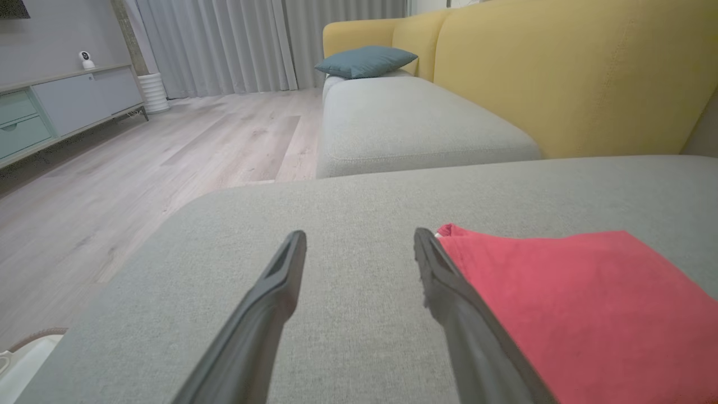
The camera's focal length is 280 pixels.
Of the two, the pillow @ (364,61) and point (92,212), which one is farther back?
the pillow @ (364,61)

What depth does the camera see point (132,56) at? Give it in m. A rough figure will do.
2.6 meters

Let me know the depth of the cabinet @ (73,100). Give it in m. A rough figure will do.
1.7 meters

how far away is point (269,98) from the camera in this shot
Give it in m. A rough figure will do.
3.1 meters

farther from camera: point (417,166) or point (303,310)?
point (417,166)

